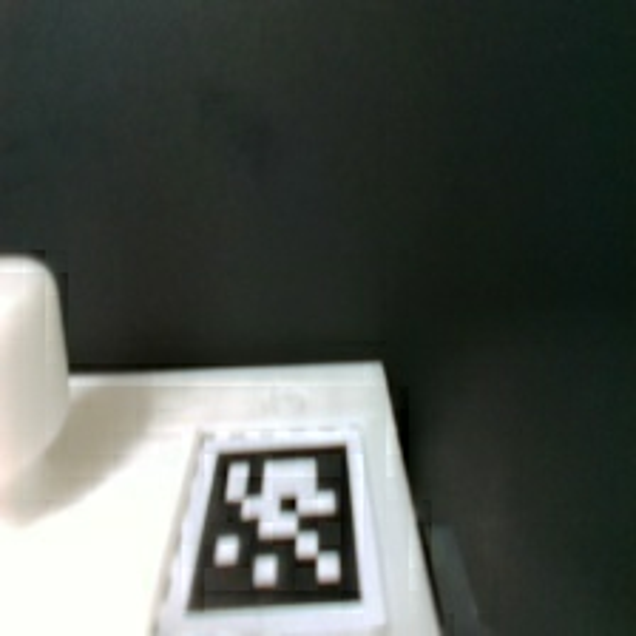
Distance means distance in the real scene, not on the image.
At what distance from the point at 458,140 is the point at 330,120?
0.02 metres

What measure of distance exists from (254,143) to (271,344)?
0.074ft

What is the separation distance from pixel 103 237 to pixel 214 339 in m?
0.02

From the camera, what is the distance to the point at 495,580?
0.10 metres

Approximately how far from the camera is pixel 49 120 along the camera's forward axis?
0.08 meters

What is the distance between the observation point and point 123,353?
91 mm

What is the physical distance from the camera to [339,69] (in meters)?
0.08

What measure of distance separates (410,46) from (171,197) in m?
0.05

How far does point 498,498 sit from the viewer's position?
0.318 feet

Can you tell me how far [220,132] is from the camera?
0.08m

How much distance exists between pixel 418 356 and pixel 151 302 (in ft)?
0.18

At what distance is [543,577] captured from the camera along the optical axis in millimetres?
100

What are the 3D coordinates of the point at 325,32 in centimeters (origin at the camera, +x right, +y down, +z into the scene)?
(0.0, -2.8, 7.9)

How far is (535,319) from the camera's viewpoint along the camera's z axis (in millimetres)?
90

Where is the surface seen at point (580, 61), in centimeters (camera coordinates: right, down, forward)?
(4.7, -2.6, 8.2)

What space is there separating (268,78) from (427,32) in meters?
0.03

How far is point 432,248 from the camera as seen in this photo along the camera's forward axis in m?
0.09

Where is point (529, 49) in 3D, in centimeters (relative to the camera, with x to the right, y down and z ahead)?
(3.7, -2.7, 8.1)
